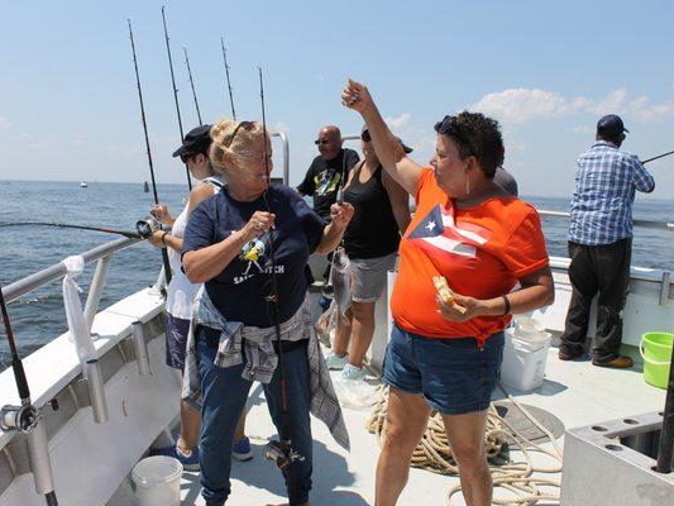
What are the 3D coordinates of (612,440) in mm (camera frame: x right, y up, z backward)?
(653, -445, -1292)

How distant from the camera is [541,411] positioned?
3.71 metres

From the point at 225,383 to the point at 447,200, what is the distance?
3.76ft

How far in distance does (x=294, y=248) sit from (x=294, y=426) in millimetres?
782

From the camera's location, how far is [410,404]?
2.15m

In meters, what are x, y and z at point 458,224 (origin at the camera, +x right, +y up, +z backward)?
(0.44, 0.10, -1.96)

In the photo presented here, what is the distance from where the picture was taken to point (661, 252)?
1674 centimetres

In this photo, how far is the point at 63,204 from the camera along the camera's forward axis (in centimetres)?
3319

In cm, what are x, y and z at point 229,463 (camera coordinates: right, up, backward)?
(-46, -89, -234)

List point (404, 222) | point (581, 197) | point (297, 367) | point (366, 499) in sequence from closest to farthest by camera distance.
point (297, 367)
point (366, 499)
point (404, 222)
point (581, 197)

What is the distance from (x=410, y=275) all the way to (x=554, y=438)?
1923 millimetres

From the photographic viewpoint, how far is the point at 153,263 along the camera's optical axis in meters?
14.4

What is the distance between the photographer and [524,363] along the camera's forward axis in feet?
13.1

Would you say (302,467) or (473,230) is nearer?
(473,230)

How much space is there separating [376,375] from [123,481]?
1958 millimetres

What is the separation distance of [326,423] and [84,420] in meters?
1.08

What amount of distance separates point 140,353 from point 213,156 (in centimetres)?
136

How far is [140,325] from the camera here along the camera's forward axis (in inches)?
116

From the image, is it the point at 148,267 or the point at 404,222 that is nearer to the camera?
the point at 404,222

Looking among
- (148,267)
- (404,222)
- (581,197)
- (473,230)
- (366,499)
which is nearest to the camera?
(473,230)

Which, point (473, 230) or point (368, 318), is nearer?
point (473, 230)

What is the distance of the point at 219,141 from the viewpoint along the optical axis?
212 centimetres

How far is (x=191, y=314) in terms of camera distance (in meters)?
2.63
